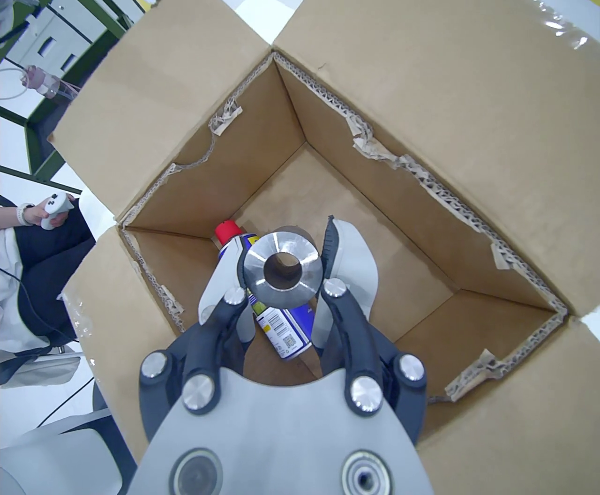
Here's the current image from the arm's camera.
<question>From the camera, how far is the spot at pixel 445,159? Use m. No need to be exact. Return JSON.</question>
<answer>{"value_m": 0.14}</answer>
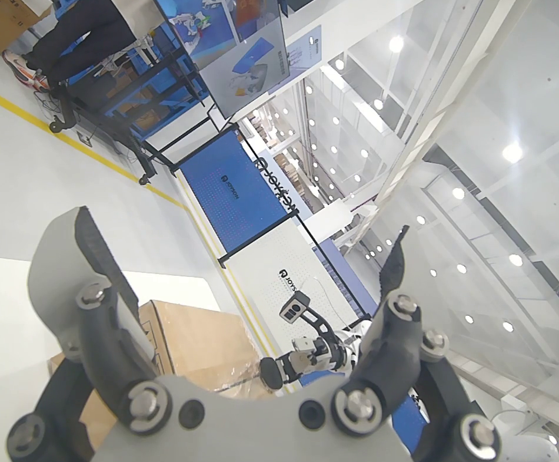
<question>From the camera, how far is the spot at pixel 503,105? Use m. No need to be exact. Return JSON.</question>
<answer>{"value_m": 3.95}</answer>
